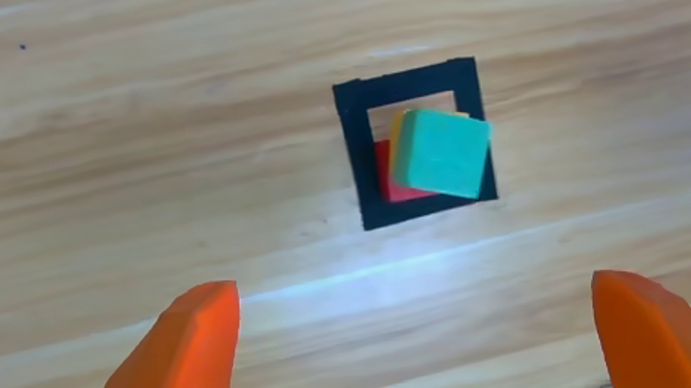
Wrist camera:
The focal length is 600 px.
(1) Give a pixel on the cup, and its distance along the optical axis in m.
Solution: The camera can't see the cup from here.
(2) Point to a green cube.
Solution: (441, 152)
